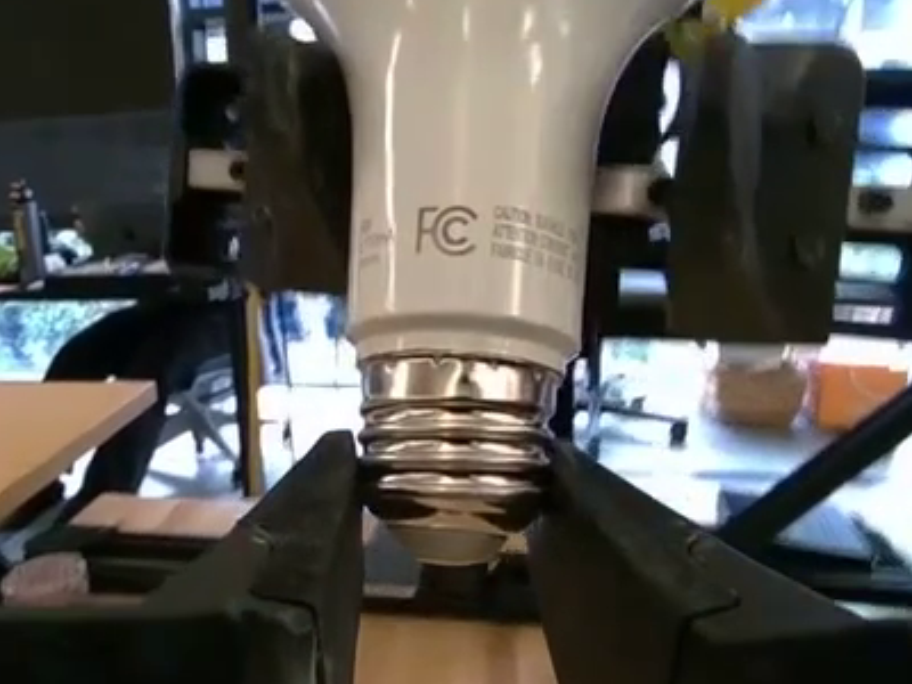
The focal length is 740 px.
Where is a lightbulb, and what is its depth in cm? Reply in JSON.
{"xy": [484, 26], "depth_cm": 9.6}
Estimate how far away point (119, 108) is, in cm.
311.2
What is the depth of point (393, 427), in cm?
10.1
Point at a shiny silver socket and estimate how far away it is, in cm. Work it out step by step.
Pixel: (459, 409)
Edge pixels: (460, 356), (460, 564)
Span in the image = 564 − 356 = 208 px
Actual span ≈ 2.9 cm
Depth = focal length × actual span ÷ span in the image = 740 × 2.9 ÷ 208 = 10.3 cm
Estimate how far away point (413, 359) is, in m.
0.101
